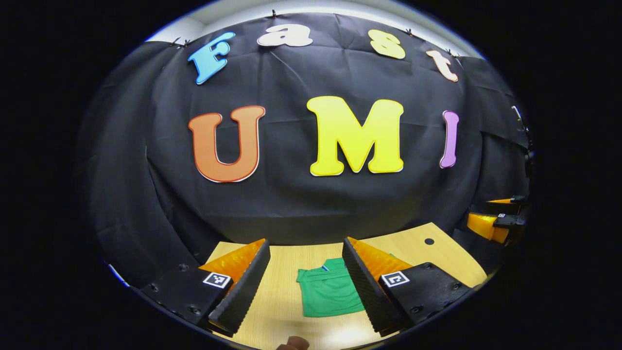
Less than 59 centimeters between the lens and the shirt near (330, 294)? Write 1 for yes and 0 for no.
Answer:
1
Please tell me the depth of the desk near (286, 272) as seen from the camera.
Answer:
44.7 centimeters.
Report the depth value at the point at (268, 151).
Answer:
I'd say 41.0 centimeters.
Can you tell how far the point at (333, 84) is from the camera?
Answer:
It's 34.9 centimeters away.
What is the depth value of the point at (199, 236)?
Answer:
I'd estimate 50.6 centimeters.
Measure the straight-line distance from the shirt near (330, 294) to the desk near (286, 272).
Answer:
About 17.7 centimeters, straight-line.
